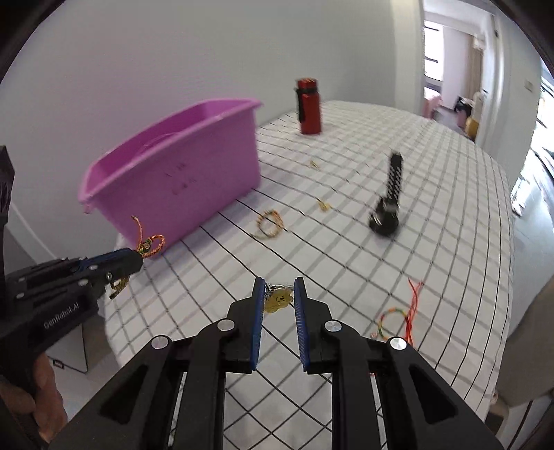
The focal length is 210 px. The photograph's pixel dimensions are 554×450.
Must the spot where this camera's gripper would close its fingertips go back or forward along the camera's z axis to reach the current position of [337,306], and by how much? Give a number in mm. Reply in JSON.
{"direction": "forward", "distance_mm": 136}

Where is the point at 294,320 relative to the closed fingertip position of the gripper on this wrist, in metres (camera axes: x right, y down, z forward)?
(0.021, 0.072, 0.133)

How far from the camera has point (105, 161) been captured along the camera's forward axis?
0.35m

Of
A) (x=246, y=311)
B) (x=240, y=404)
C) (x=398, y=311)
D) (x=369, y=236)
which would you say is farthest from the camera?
(x=369, y=236)

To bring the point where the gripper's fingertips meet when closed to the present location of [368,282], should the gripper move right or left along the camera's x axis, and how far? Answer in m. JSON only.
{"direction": "right", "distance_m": 0.128}

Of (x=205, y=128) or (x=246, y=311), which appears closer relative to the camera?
(x=246, y=311)

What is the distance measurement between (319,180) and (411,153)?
0.33 metres

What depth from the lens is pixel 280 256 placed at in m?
0.33

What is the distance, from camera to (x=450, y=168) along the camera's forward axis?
440 mm

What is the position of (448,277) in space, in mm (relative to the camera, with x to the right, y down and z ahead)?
(273, 65, 256)

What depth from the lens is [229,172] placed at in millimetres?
378

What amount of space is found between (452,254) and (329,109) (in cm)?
80.6

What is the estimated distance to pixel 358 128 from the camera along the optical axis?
63.4 cm

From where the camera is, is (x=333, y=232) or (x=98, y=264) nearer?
(x=98, y=264)

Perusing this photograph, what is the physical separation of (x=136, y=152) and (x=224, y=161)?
0.838 feet

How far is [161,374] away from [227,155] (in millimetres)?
360

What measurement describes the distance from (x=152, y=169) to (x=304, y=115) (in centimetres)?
49.4

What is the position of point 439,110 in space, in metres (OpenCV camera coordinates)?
(3.524, -2.738, 3.002)

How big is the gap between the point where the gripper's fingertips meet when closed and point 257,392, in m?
0.17

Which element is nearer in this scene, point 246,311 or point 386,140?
point 246,311

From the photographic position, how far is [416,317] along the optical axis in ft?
0.76

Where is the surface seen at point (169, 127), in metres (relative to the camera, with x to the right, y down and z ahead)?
(-0.267, -0.270, 0.426)

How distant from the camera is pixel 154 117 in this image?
45.4cm

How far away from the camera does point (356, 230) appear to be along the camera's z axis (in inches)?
13.54

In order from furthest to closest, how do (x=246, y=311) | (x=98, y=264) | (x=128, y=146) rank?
(x=128, y=146) > (x=98, y=264) > (x=246, y=311)

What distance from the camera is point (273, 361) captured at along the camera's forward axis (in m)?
0.23

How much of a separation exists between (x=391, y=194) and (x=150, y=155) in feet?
1.16
